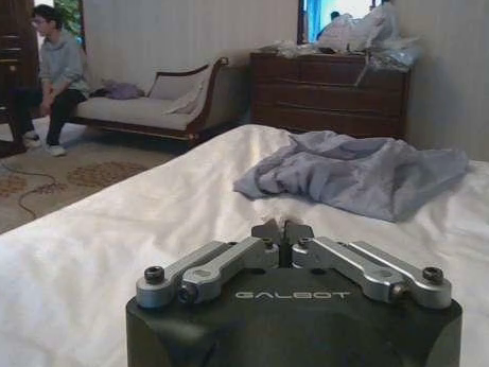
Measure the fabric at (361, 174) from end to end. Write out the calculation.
Real size ≈ 47.1 cm
Endpoints: (265, 158), (445, 188)
Apparent size = √((445 - 265)² + (188 - 158)²) = 182 px
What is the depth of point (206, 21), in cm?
380.7
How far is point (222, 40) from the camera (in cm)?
377.9
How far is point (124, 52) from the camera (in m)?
4.238
